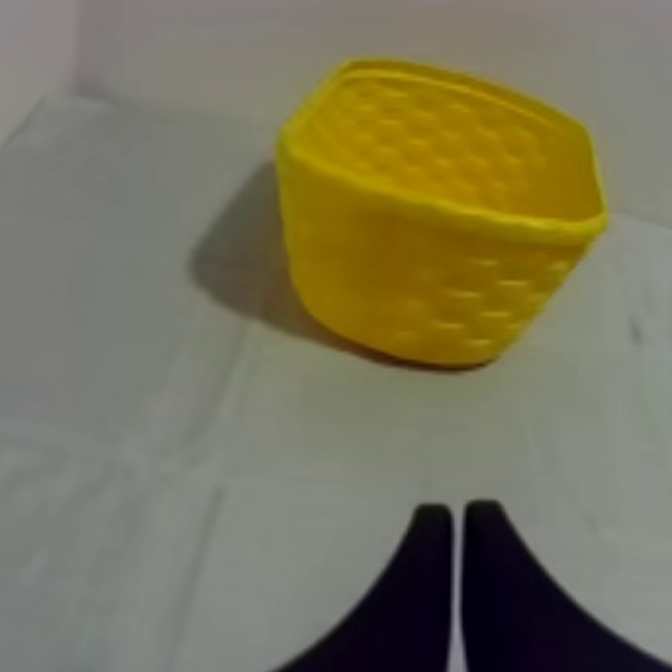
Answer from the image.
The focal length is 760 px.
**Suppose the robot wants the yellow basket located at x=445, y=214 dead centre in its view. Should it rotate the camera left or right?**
right

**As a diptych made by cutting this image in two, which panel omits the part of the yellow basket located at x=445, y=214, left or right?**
left

